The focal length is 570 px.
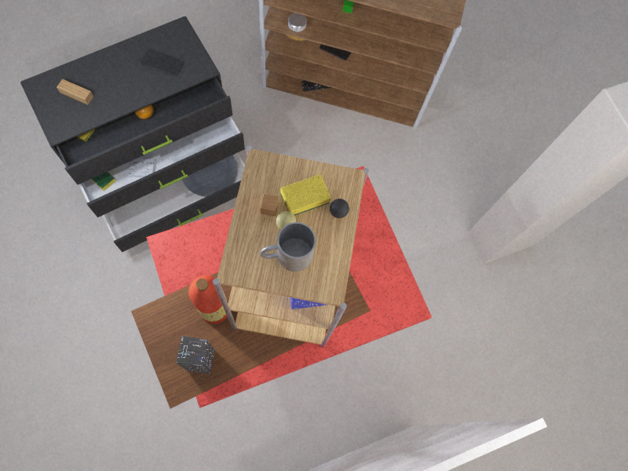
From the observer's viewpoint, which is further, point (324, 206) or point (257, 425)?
point (257, 425)

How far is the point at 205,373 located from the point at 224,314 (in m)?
0.178

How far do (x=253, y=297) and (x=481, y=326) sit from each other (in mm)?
1584

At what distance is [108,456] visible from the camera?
240.5 cm

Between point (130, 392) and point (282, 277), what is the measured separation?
161.3 cm

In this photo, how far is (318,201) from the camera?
122.6cm

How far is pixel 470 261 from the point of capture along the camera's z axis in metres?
2.797

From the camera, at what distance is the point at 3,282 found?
103.16 inches

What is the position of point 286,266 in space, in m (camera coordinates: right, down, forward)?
(-0.058, 0.065, 1.182)

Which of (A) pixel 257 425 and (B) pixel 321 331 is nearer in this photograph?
(B) pixel 321 331

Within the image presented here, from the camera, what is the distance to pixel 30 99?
2.141 meters

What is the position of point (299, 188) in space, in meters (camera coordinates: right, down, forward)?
(-0.032, -0.101, 1.233)

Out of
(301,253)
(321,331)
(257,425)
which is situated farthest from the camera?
(257,425)

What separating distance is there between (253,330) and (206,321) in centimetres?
14.4

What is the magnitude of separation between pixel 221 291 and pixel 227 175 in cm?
151.6

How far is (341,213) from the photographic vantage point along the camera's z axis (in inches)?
47.78

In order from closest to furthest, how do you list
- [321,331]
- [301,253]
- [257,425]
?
[301,253]
[321,331]
[257,425]

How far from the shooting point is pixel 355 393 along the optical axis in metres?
2.553

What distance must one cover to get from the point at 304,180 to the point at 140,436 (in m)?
1.713

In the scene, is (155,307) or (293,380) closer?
(155,307)

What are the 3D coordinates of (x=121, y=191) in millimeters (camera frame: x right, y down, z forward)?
(-753, -170, 2217)

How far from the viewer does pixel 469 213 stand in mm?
2881

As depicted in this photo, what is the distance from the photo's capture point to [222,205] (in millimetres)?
2813
